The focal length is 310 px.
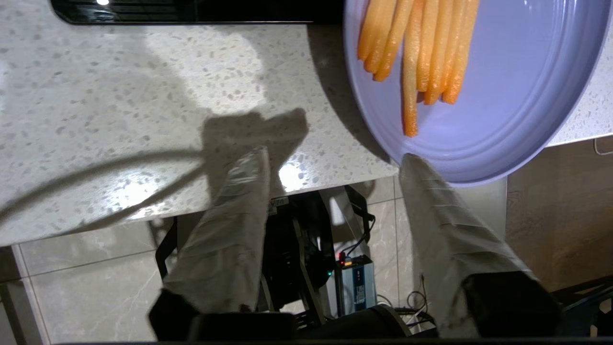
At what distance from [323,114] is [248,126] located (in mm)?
47

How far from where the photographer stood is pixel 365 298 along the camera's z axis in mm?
917

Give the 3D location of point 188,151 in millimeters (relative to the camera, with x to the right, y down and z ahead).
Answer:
(-66, -15, 175)

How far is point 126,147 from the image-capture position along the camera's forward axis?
16.5 cm

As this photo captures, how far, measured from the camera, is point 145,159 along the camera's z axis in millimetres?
169

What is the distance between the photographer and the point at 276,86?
18.3 cm

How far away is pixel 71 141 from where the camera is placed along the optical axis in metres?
0.156

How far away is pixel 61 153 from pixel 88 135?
16 mm

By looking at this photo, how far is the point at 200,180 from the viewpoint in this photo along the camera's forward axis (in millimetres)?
180

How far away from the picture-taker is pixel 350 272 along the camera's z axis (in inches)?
35.18

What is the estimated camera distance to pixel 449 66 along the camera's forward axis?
0.204 m

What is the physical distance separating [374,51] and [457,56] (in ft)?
0.208

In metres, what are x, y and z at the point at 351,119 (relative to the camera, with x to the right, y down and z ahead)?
(0.029, -0.037, 0.203)

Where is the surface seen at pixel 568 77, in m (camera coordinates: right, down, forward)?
(0.191, -0.072, 0.224)

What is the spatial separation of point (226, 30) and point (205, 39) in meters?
0.012

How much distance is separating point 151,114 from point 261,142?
0.061 metres

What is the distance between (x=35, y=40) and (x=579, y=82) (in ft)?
1.083

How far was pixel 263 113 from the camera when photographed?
184 mm
